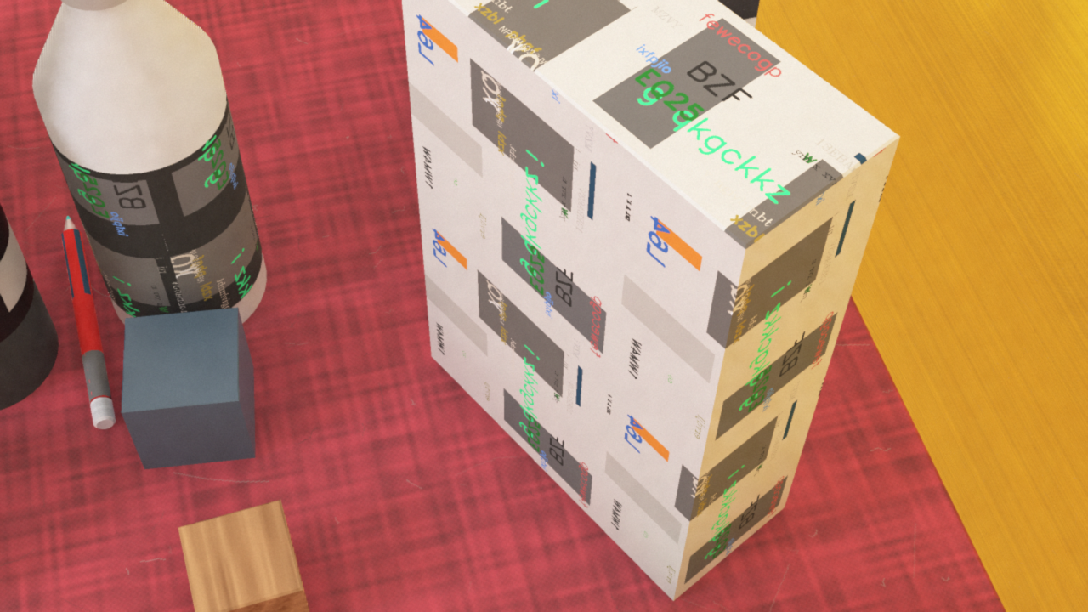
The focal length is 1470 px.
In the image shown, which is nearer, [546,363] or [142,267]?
[546,363]

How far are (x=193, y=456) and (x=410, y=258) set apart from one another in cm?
13.4

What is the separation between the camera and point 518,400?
0.577m

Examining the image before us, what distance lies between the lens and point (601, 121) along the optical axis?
412 mm

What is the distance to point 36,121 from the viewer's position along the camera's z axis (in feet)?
2.314

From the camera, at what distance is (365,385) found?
621 millimetres

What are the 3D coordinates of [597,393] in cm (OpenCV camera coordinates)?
(1.9, 3.1, 51.4)

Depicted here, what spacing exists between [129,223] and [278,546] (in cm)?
13.7

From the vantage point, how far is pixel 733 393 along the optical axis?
45.6cm

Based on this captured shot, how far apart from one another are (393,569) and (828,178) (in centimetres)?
25.7

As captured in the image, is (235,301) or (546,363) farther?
(235,301)

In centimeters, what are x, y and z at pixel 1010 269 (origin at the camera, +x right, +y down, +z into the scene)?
(30.2, -2.3, 95.3)

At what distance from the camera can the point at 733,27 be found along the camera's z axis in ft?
1.426

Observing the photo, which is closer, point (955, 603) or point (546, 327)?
point (546, 327)

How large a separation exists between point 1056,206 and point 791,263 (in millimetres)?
523

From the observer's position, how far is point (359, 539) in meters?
0.579

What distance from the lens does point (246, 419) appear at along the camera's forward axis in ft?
1.902
